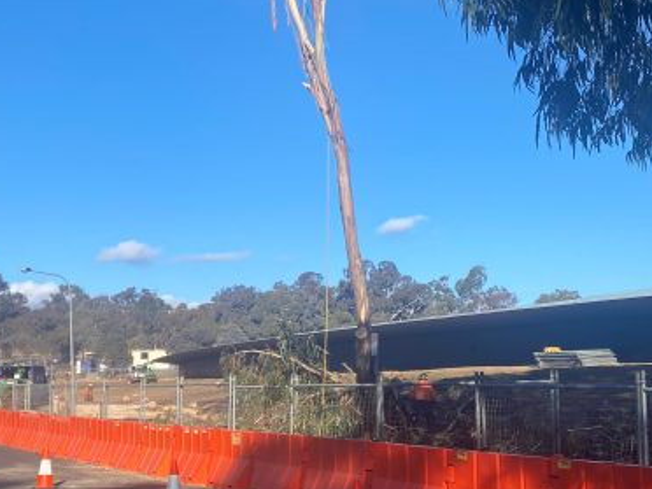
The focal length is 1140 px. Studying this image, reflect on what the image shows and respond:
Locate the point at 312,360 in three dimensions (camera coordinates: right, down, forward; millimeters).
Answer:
(-359, 3047, 30310)

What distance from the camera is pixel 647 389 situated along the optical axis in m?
13.1

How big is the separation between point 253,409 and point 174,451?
4.18m

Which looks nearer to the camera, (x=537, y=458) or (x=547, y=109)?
(x=537, y=458)

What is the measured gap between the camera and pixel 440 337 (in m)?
58.5

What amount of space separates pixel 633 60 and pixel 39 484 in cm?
1275

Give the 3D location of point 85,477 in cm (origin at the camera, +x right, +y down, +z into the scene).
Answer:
(-491, 474, 2322)

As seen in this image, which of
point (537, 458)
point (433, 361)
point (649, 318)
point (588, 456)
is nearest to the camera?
point (537, 458)

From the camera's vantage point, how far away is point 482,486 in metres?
14.0

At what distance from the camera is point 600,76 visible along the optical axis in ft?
51.6

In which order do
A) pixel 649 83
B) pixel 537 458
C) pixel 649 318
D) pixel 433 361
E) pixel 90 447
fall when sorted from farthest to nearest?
1. pixel 433 361
2. pixel 649 318
3. pixel 90 447
4. pixel 649 83
5. pixel 537 458

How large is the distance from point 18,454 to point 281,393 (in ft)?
27.7

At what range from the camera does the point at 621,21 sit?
49.0 feet

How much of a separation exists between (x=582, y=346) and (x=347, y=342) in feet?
46.8

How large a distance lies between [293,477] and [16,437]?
1785 cm

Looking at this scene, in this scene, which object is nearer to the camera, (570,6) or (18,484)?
(570,6)

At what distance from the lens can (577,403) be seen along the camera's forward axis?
26.6 meters

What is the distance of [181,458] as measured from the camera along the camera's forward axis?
72.1 ft

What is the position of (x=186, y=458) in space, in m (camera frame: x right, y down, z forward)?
(-2.66, 4.07, 21.82)

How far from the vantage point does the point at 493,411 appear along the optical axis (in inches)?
921

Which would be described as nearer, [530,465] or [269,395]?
[530,465]

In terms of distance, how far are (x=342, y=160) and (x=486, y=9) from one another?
41.0 feet

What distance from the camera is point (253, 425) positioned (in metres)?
26.1
